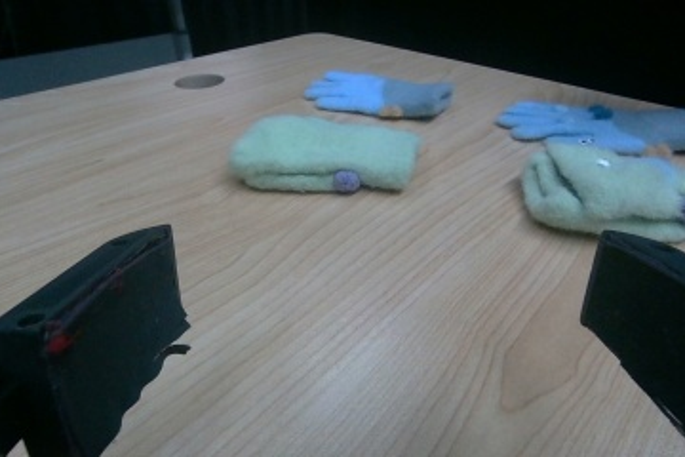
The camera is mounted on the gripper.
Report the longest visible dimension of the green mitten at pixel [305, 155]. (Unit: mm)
107 mm
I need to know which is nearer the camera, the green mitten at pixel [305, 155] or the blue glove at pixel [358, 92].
the green mitten
